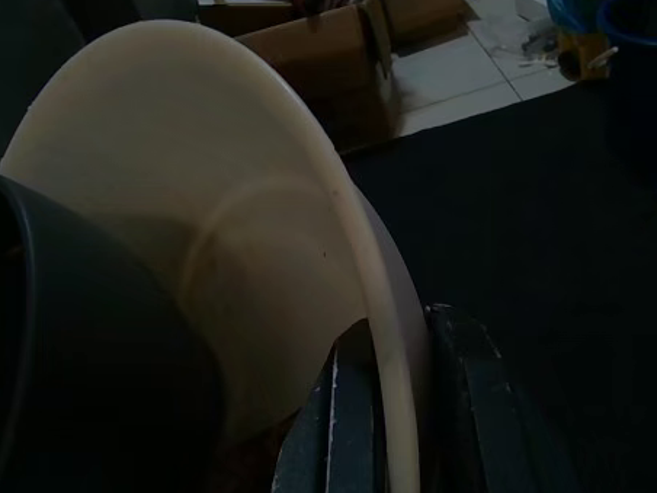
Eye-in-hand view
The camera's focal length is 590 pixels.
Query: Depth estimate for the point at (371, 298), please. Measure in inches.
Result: 2.9 inches
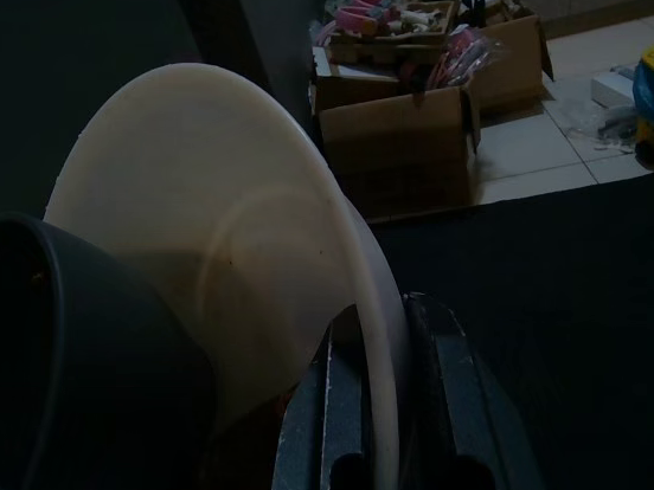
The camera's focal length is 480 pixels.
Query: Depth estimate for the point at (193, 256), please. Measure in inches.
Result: 6.2 inches
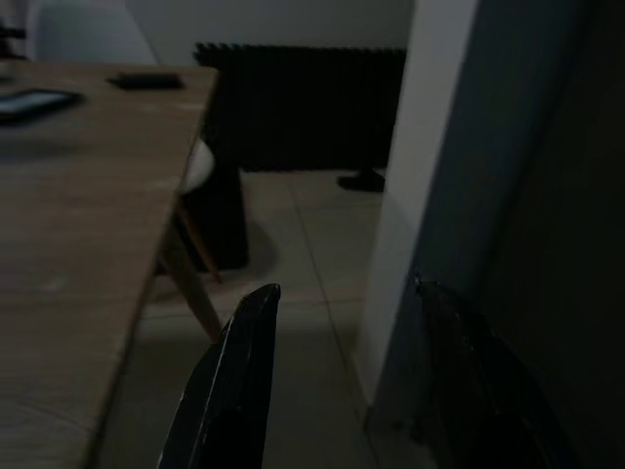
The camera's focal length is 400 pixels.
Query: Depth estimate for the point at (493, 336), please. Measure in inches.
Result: 3.3 inches
